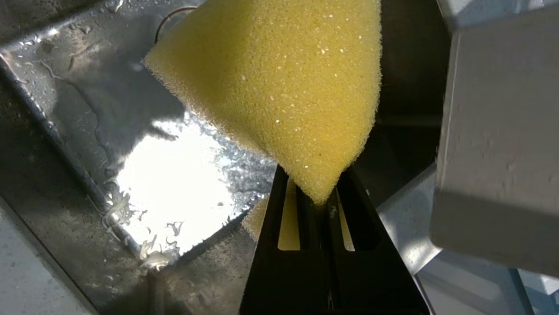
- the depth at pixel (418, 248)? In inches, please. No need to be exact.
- ~17 in
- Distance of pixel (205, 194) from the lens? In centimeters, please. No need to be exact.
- ~55 cm
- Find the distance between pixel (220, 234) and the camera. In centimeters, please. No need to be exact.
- ~55 cm
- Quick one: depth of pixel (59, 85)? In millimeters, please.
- ~490 mm
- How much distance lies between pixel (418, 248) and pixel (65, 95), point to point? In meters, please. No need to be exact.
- ~0.53 m
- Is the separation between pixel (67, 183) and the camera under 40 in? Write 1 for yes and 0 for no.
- 1
